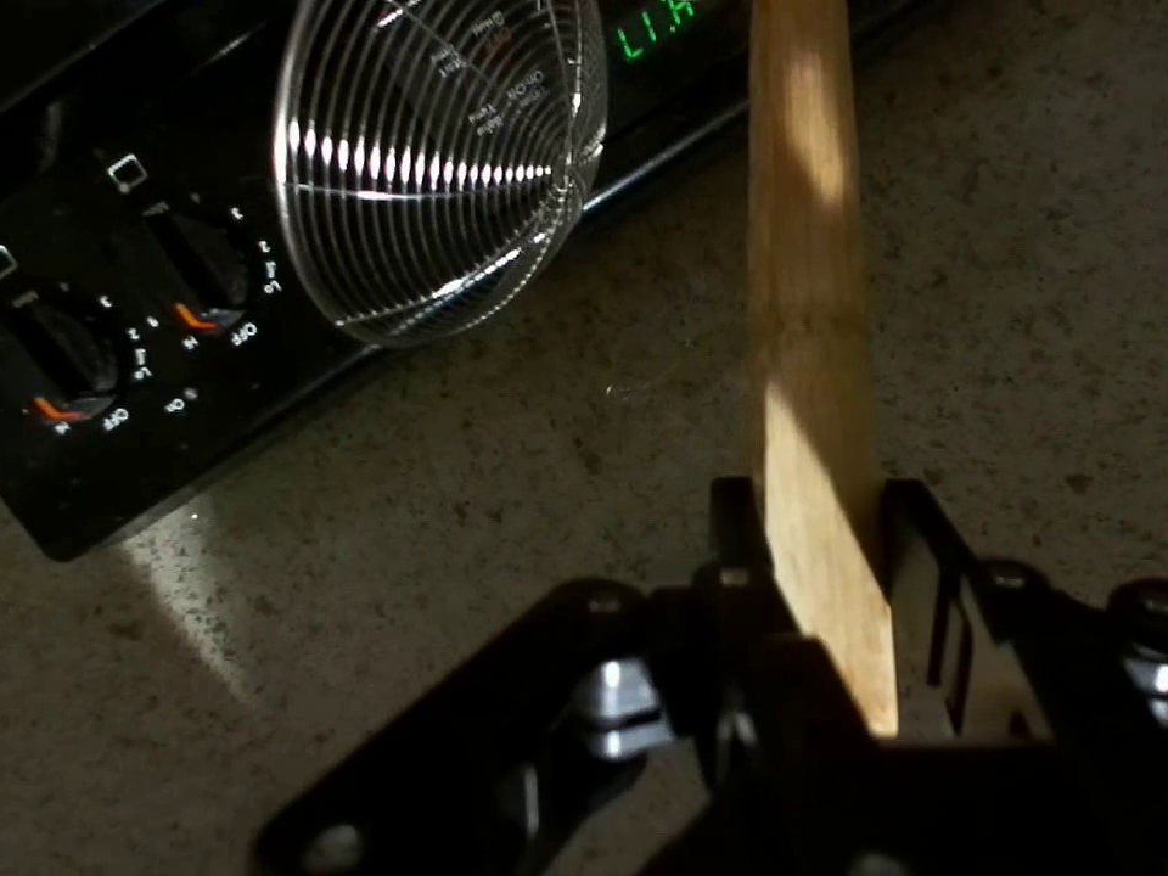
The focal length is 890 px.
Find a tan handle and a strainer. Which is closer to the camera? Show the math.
Tan handle: at (816, 458), depth ~ 16.7 cm
Strainer: at (443, 93), depth ~ 38.3 cm
Comparison: 16.7 < 38.3
Closer to the camera: tan handle
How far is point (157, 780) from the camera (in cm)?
50.4
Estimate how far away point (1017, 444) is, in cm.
46.9
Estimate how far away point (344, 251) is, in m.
0.378
